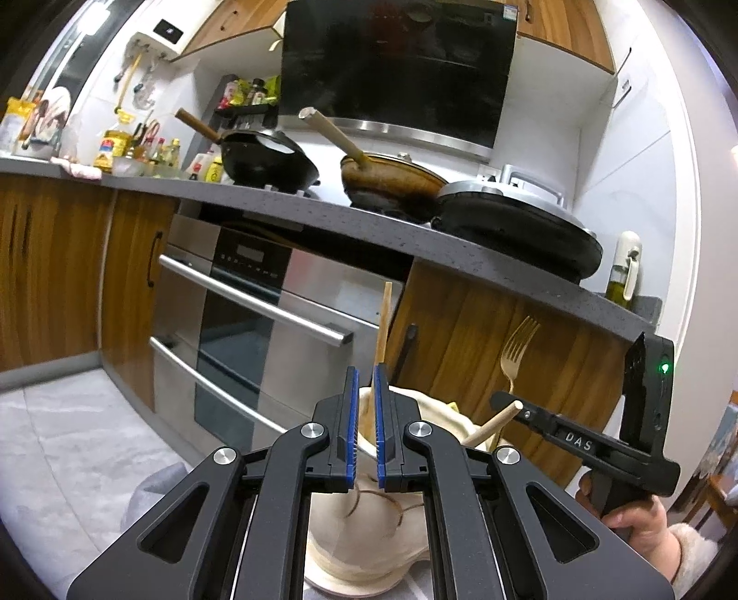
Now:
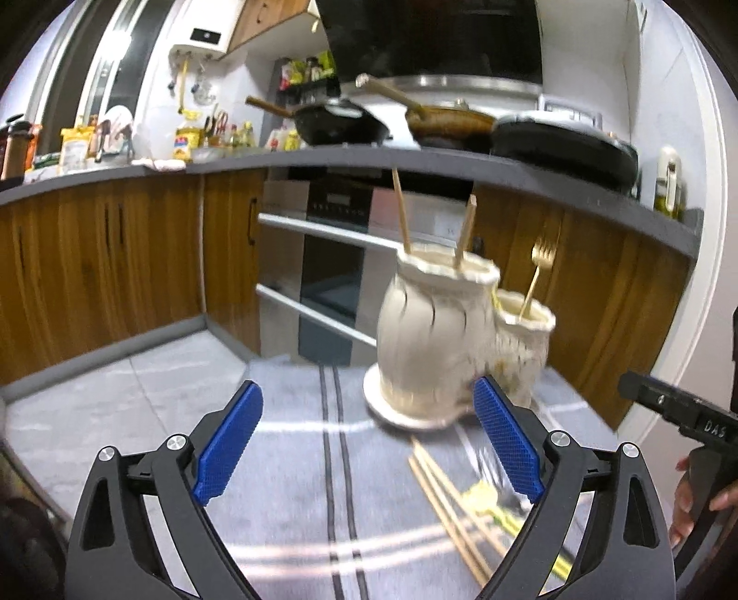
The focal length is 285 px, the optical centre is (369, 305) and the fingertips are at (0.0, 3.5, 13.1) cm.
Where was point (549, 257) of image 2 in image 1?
[516, 364]
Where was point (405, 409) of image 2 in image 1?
[341, 575]
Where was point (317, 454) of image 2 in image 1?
out of view
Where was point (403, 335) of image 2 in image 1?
[347, 530]
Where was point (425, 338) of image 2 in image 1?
[366, 537]
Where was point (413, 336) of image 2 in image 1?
[357, 533]
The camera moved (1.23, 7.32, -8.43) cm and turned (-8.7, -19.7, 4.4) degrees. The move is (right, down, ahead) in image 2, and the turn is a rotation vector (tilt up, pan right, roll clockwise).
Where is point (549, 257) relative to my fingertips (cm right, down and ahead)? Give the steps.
Match in image 1: (516, 364)
Lens distortion: too large to triangulate
Estimated depth ~ 27.1 cm
Right of the camera ~ 20.2 cm
Down from the camera ~ -5.4 cm
From the fingertips = (right, down, depth) - fingertips = (20.2, -5.4, 27.1) - (0.0, 3.5, 13.1) = (20.2, -8.9, 14.0) cm
Between the fingers? no
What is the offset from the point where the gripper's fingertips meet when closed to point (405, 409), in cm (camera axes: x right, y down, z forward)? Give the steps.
Match in image 1: (341, 575)
Lens distortion: too large to triangulate
Estimated depth ~ 23.2 cm
Right of the camera ~ 3.1 cm
Down from the camera ~ 8.9 cm
From the fingertips = (right, down, depth) - fingertips = (3.1, 8.9, 23.2) - (0.0, 3.5, 13.1) = (3.1, 5.4, 10.1) cm
Between the fingers? no
